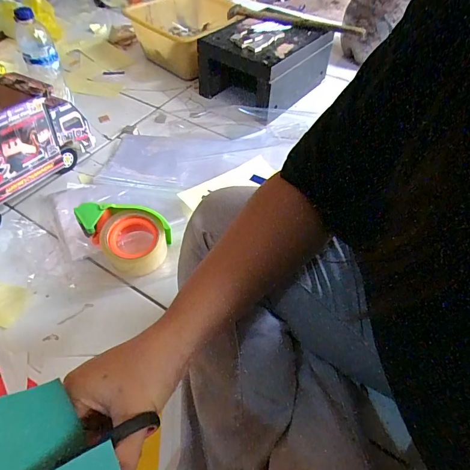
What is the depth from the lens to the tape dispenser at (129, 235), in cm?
57.0
